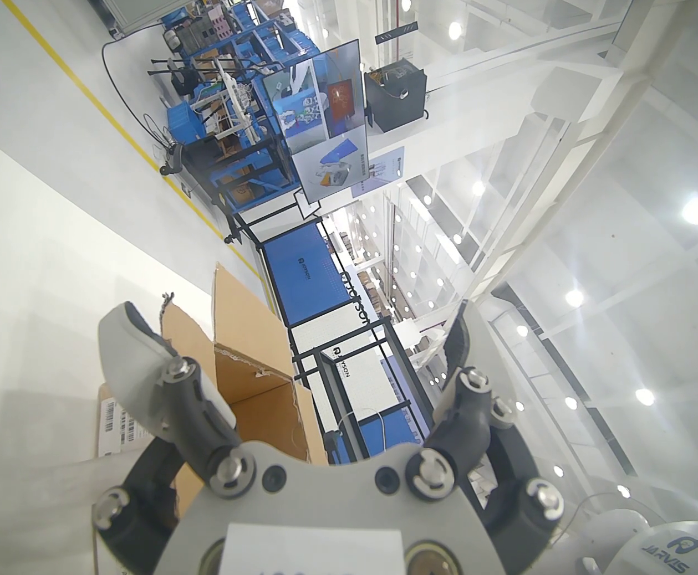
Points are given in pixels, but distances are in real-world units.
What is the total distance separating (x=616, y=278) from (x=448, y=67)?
6.479 metres

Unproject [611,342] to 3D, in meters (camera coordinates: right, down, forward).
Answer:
(7.026, 1.453, 7.029)

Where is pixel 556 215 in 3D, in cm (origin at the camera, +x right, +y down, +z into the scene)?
(527.7, -182.7, 685.0)

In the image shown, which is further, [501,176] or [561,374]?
[561,374]

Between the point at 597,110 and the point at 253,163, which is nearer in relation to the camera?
the point at 253,163

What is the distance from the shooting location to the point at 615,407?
717.6 centimetres

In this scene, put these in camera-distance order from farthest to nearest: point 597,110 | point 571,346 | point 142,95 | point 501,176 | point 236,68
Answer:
1. point 571,346
2. point 501,176
3. point 597,110
4. point 236,68
5. point 142,95

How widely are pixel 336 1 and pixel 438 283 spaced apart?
303.30 inches

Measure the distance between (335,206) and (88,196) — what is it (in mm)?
3206

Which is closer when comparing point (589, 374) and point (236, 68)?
point (236, 68)

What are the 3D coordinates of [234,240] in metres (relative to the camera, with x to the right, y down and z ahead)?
(-1.366, -0.565, 3.083)

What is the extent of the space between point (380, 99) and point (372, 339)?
10.089ft

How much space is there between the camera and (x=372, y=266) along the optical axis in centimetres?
784.9

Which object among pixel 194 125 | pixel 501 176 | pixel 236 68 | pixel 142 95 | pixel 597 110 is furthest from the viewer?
pixel 501 176

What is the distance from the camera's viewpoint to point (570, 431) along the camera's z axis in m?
8.134

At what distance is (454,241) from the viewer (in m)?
8.125

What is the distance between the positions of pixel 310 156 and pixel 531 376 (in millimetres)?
9531

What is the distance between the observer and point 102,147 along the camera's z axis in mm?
1459

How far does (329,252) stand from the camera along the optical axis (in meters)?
3.946

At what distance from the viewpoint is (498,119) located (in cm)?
408.3

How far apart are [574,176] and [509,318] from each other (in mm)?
4707

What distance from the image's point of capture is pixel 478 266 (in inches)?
323.57

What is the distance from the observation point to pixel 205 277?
2112 millimetres
